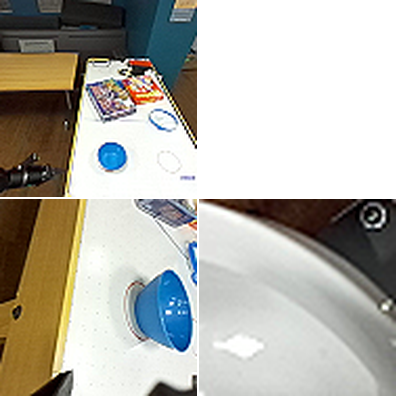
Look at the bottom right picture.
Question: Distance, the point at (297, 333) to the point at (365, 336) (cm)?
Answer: 6.1

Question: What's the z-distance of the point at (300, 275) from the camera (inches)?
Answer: 5.1

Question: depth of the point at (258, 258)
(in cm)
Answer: 13.2

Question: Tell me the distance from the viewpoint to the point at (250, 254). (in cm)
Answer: 13.3

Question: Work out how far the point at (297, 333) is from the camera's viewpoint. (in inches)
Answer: 7.1

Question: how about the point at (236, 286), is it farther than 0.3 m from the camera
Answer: nope

